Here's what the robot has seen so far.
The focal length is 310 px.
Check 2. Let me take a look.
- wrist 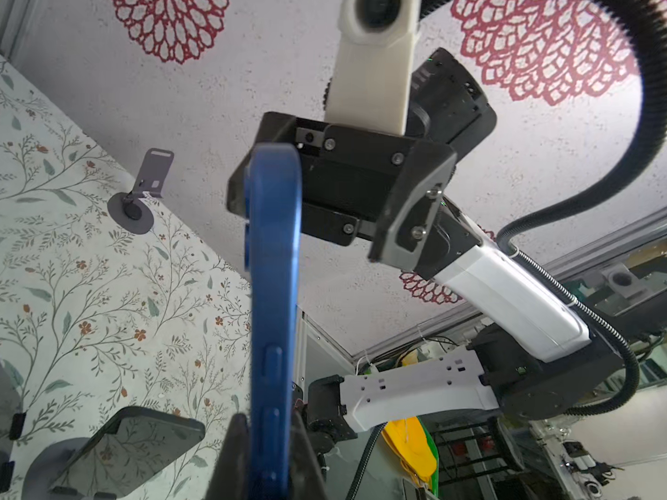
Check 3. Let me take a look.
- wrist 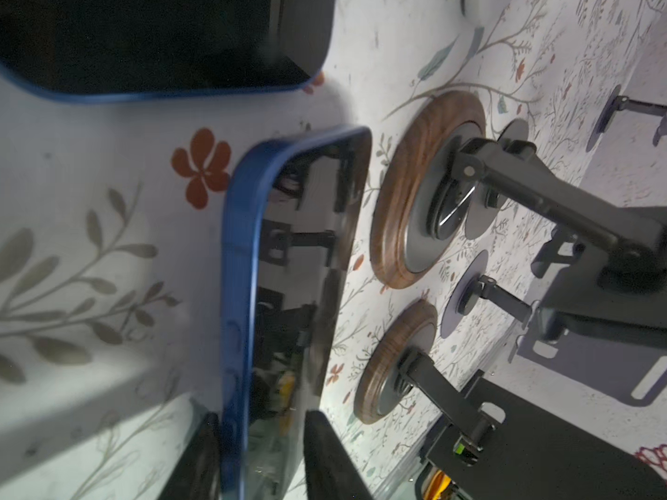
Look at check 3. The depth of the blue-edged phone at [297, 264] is 9.9 centimeters.
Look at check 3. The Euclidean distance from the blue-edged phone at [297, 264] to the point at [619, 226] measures 11.7 centimeters.
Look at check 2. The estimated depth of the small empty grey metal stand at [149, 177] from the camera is 47.8 centimeters.
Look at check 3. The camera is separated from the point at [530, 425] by 22.3 centimeters.
